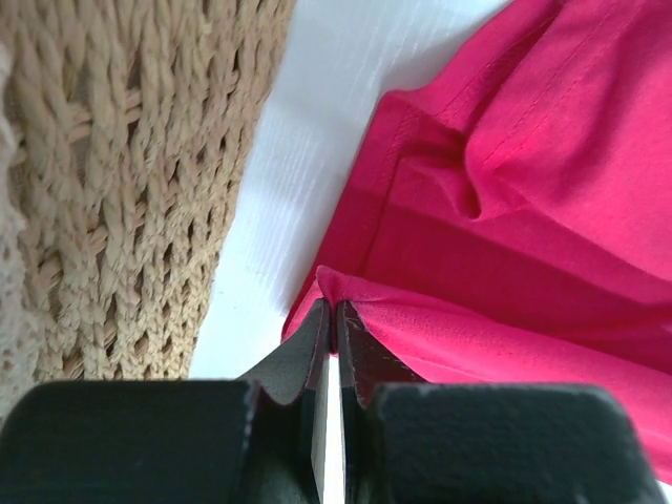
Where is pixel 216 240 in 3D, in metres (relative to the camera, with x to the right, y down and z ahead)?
(-0.059, -0.007, 0.213)

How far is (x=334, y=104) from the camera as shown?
0.177 m

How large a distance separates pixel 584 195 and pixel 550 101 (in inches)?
1.55

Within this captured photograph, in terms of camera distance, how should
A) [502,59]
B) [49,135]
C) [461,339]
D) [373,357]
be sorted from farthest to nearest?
1. [461,339]
2. [502,59]
3. [373,357]
4. [49,135]

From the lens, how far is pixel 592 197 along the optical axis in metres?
0.155

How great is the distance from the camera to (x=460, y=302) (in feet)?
0.670

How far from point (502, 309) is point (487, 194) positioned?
67 mm

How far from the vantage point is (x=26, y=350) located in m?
0.074

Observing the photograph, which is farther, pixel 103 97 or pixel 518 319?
pixel 518 319

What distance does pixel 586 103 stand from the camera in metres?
0.144

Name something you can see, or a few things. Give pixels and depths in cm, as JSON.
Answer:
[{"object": "cloth", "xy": [504, 210], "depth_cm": 17.4}]

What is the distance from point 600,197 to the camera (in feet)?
0.507

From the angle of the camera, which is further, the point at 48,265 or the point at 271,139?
the point at 271,139

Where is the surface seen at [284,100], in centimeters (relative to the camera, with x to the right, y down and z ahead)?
(-2.0, -6.8, 17.9)

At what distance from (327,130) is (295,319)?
0.378ft

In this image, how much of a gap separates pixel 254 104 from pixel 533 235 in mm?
137

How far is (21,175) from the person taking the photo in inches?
2.58

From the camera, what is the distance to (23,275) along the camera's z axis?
0.066 metres
